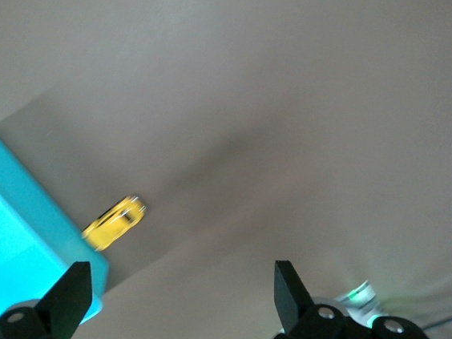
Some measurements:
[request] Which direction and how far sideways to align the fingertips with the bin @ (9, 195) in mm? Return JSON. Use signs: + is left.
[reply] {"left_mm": 252}
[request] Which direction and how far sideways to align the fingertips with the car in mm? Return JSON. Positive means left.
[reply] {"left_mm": 137}
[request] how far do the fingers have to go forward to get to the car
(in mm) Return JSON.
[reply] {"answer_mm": 341}
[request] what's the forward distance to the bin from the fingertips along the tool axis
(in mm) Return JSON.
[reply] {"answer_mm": 249}
